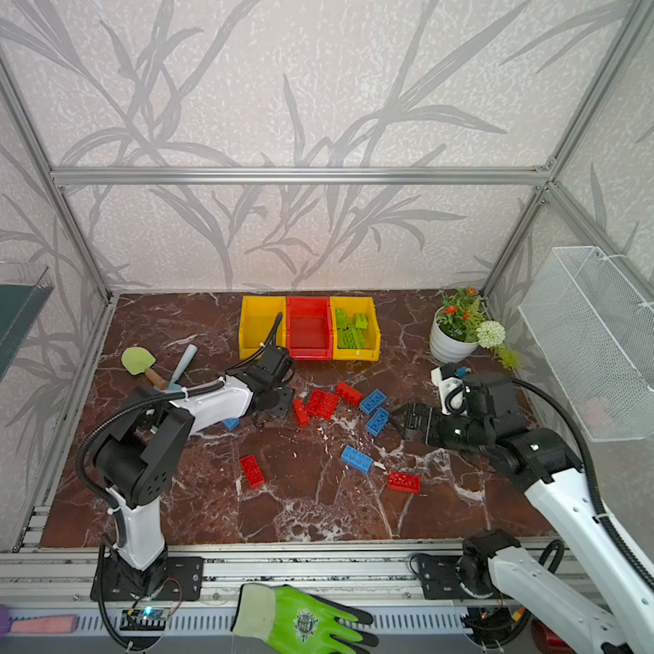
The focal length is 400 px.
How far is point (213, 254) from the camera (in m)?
1.168
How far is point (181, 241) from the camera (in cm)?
112.9
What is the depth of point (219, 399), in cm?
62.0
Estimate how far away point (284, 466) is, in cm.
89.5
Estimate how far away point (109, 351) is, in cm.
109.6
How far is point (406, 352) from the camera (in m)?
1.094
